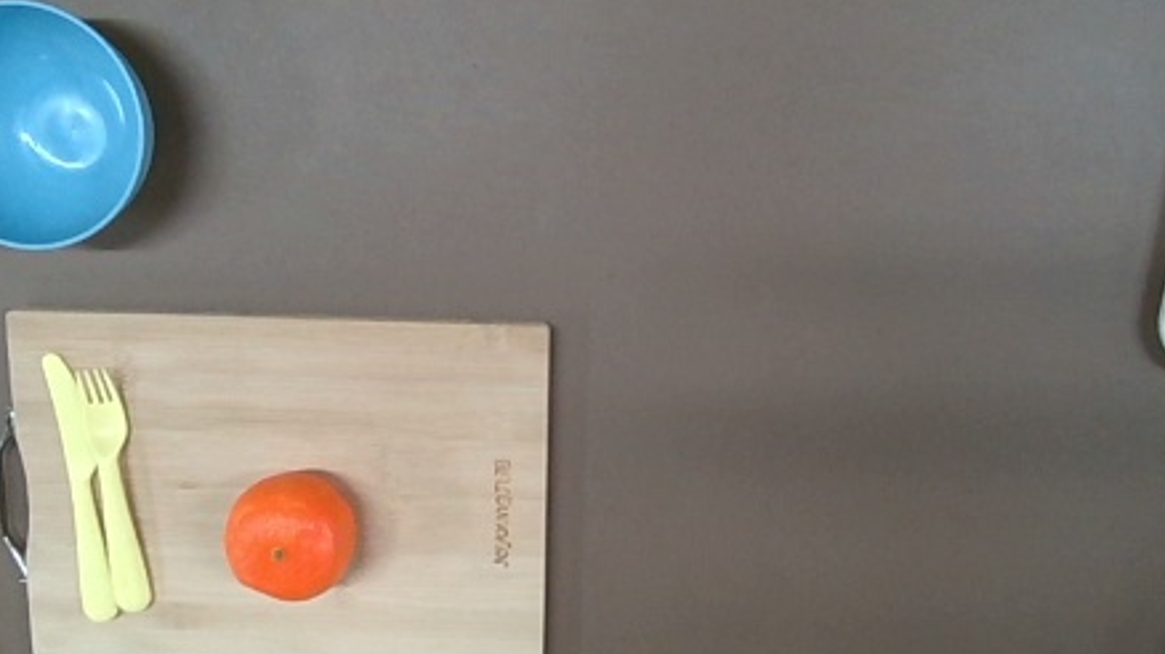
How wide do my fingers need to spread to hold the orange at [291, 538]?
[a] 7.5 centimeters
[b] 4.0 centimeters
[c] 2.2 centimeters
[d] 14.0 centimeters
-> [a] 7.5 centimeters
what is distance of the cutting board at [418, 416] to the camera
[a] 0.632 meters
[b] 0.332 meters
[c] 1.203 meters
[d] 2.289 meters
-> [a] 0.632 meters
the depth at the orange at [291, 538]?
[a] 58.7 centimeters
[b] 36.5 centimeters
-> [a] 58.7 centimeters
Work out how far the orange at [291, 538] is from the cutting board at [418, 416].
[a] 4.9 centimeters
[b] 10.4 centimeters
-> [b] 10.4 centimeters
